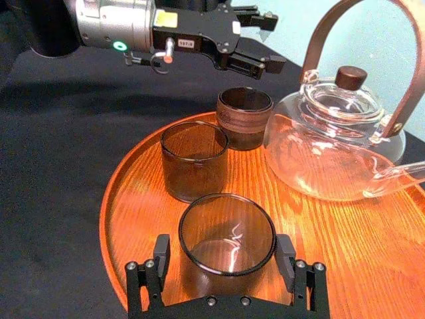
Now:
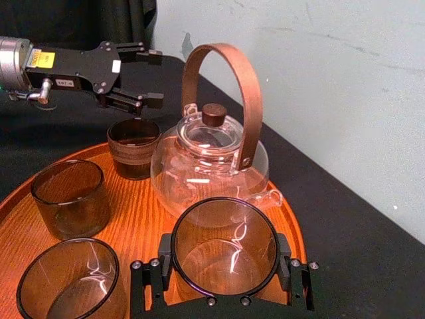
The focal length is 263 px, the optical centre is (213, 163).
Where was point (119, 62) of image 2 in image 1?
[238, 23]
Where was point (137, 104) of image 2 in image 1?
[261, 66]
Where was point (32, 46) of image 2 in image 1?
[155, 7]
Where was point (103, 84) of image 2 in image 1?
[226, 44]
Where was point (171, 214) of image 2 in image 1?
[287, 184]
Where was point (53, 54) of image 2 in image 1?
[176, 14]
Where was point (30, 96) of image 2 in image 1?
[155, 55]
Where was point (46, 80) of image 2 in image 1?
[170, 40]
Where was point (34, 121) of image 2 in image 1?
[133, 92]
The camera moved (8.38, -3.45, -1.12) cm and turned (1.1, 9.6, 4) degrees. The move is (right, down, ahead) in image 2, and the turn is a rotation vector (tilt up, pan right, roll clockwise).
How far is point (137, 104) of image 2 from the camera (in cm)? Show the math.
In image 1: (261, 66)
Lens distortion: small
Without the rotation = (261, 66) rotated by (-1.1, -9.6, -4) degrees = (210, 71)
Parallax in x = 210 - 137 = 73 px
Pixels from centre = 210 - 213 = -3 px
Depth = (focal length × move right - pixels from centre × move ahead) / parallax = (263 × 8.38 - (-3) × (-1.12)) / 73 = (2203.94 - 3.36) / 73 = 2200.58 / 73 = 30.1 cm
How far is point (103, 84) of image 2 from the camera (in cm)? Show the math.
In image 1: (226, 44)
Lens distortion: small
Without the rotation = (226, 44) rotated by (-1.1, -9.6, -4) degrees = (174, 50)
Parallax in x = 174 - 103 = 71 px
Pixels from centre = 174 - 213 = -39 px
Depth = (focal length × move right - pixels from centre × move ahead) / parallax = (263 × 8.38 - (-39) × (-1.12)) / 71 = (2203.94 - 43.68) / 71 = 2160.26 / 71 = 30.4 cm
